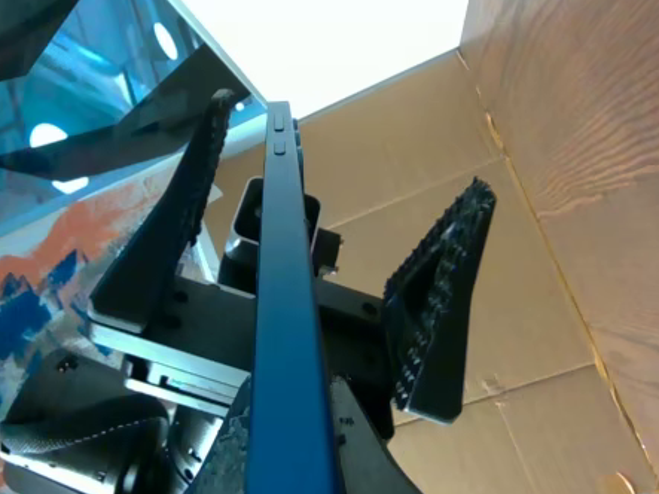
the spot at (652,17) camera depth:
378 millimetres.
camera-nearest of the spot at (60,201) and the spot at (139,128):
The spot at (139,128).
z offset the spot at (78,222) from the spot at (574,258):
259 millimetres.
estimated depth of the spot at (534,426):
866 millimetres.
